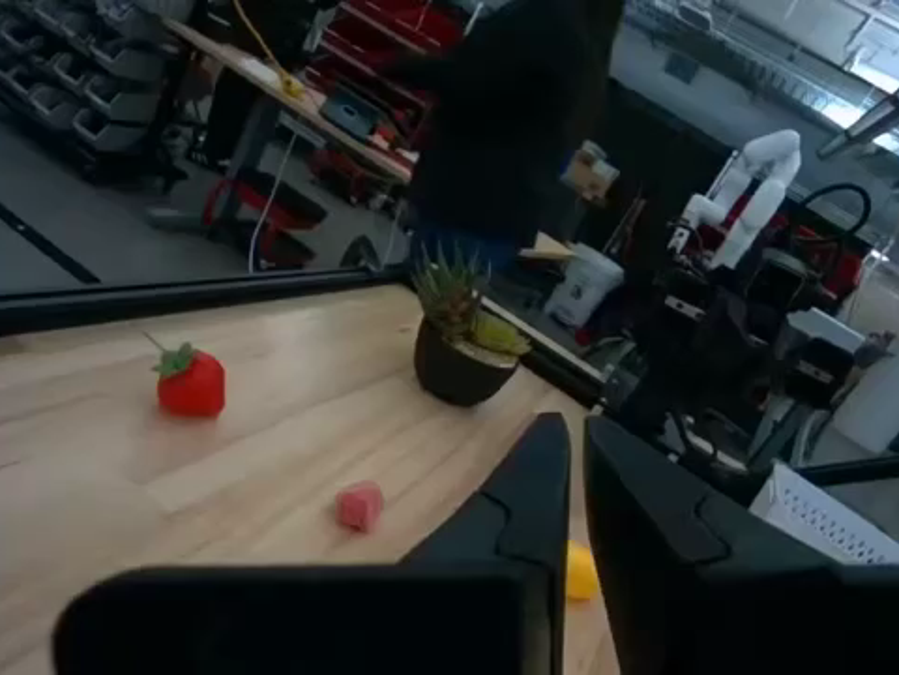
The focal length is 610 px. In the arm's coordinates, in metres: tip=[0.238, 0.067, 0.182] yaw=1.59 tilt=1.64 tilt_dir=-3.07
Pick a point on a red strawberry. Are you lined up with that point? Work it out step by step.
Red strawberry: pixel (188, 368)
Spot straight below the gripper: below the picture
Error right in the picture ~ -0.146 m
Error up in the picture ~ 0.235 m
Picture right, in the arm's axes = (cos(yaw), sin(yaw)) = (cos(1.59), sin(1.59)) = (-0.019, 1.000)
Picture up, in the arm's axes = (-sin(yaw), cos(yaw)) = (-1.000, -0.019)
Move = error right * picture right + error up * picture up = -0.146 * (-0.019, 1.000) + 0.235 * (-1.000, -0.019) = (-0.232, -0.150) m
Target = tip + move = (0.238, 0.067) + (-0.232, -0.150) = (0.006, -0.083) m
Length of the move = sqrt((-0.232)**2 + (-0.150)**2) = 0.276 m
Lined up (within 0.02 m)? 0.276 >= 0.02, so no
